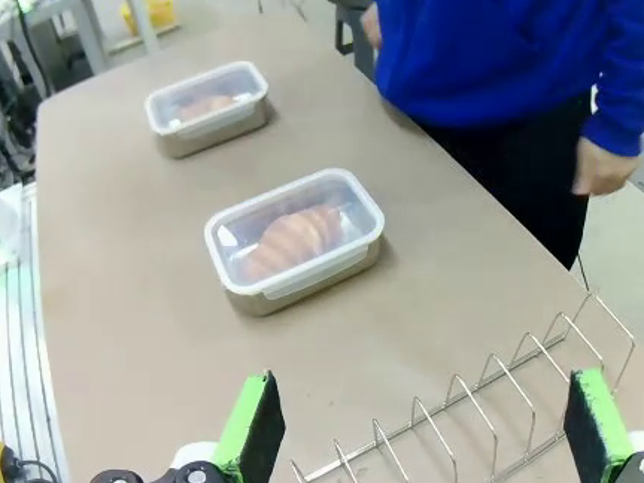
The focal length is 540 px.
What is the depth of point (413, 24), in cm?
67.0
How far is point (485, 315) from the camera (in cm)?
56.7
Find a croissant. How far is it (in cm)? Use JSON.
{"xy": [303, 234], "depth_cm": 64.5}
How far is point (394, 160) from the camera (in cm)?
75.3
